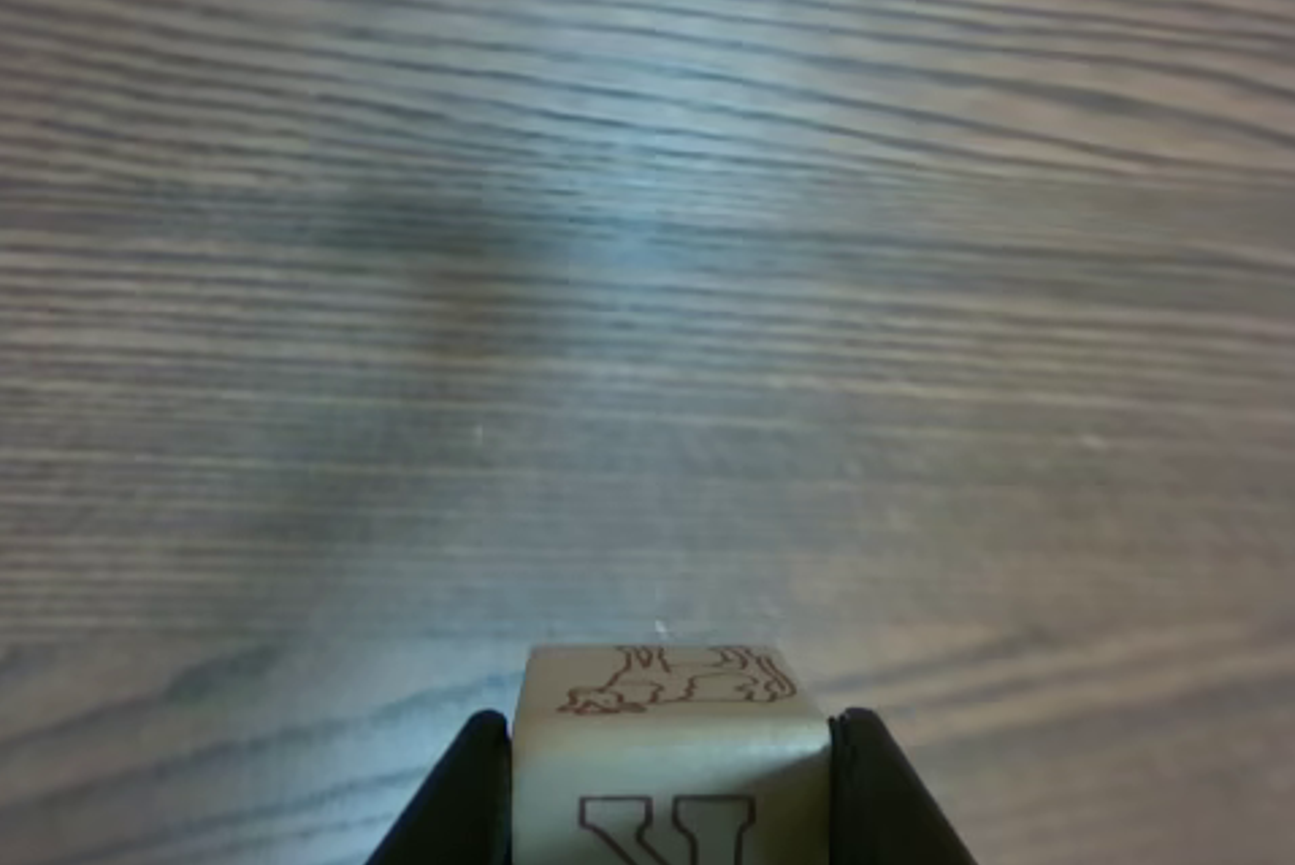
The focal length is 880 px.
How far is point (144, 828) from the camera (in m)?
0.186
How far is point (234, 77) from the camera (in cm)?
16.3
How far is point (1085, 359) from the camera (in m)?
0.204
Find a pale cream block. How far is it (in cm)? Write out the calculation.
Position in the image: (670, 736)
Endpoints: (513, 793), (827, 793)
Size in the image = 827 - 513 = 314 px
Actual size ≈ 2.9 cm
Depth = focal length · actual size / size in the image = 880 · 2.9 / 314 = 8.1 cm
